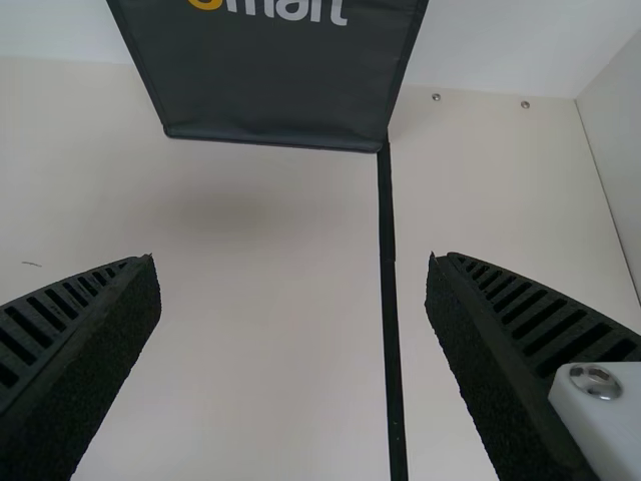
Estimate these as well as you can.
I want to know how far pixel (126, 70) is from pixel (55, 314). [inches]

Close to 23.8 inches.

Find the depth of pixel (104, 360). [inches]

Depth: 3.3 inches.

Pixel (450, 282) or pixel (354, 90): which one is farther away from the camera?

Pixel (354, 90) lies farther out.

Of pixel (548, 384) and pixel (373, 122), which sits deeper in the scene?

Pixel (373, 122) is further.

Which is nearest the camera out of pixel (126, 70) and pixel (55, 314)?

Pretty sure it's pixel (55, 314).

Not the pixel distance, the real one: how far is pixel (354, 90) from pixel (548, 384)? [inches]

17.0 inches

